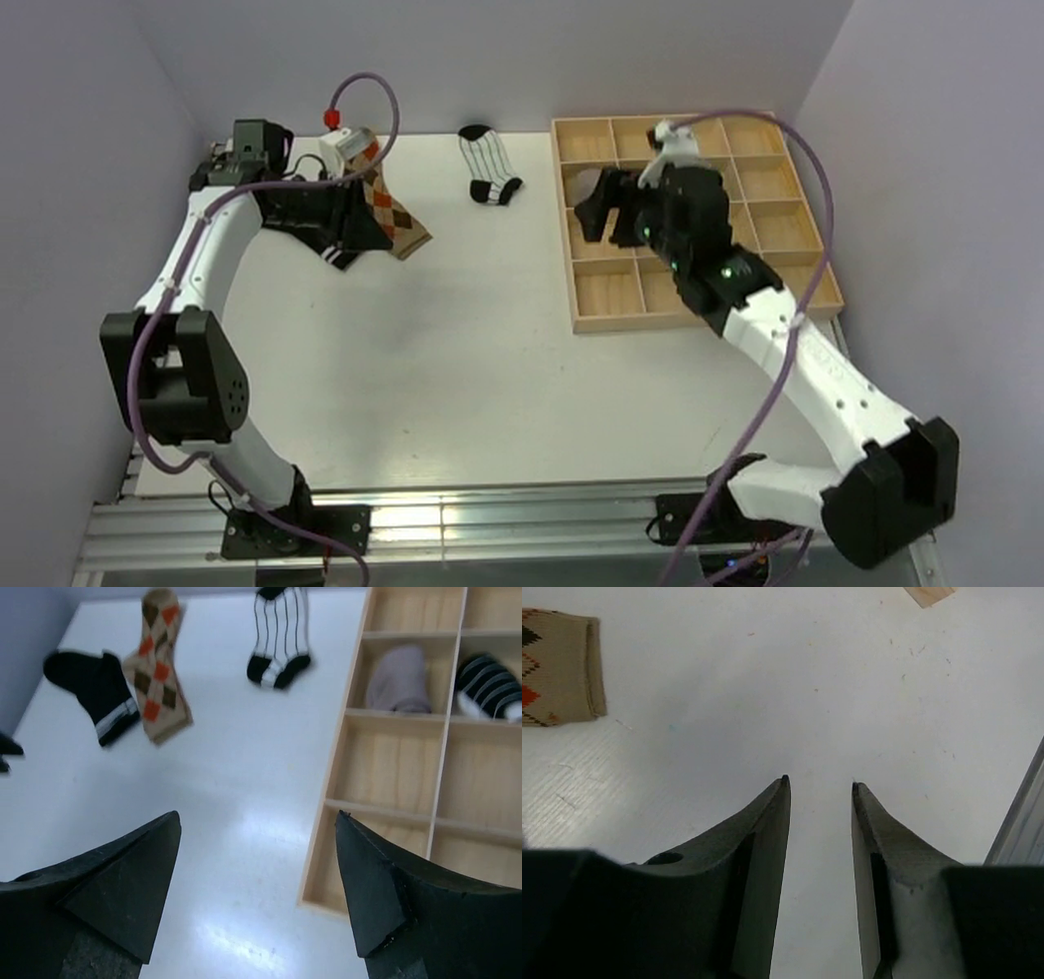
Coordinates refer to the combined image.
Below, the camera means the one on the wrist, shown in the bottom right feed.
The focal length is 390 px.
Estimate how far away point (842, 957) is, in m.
0.359
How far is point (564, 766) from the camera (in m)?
0.266
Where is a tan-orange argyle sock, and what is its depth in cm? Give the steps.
Position in the image: (555, 667)
Edges: (563, 613), (563, 723)
Size in pixels = 723 - 613 = 110 px
True size ≈ 7.5 cm
Depth = focal length × true size / size in pixels = 390 × 7.5 / 110 = 26.6 cm
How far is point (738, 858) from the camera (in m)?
0.076
